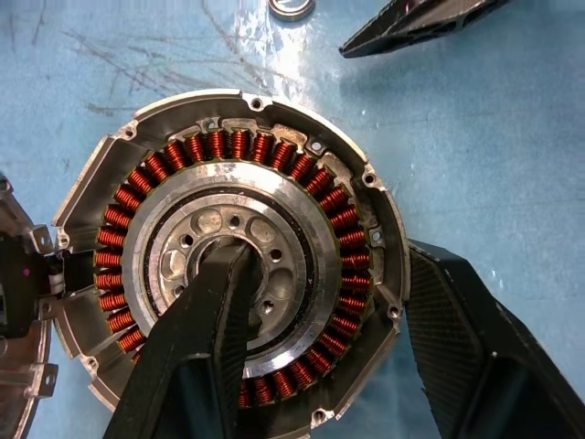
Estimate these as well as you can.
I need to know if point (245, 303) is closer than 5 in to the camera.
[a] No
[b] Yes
b

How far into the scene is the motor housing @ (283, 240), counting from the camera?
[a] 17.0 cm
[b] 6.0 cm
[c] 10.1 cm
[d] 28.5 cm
c

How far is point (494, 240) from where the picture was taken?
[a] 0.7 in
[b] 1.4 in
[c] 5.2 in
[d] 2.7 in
c

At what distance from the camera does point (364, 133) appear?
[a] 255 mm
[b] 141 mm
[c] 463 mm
b

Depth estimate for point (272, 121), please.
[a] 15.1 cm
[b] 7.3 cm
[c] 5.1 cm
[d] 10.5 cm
d

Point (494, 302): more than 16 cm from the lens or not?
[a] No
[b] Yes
a

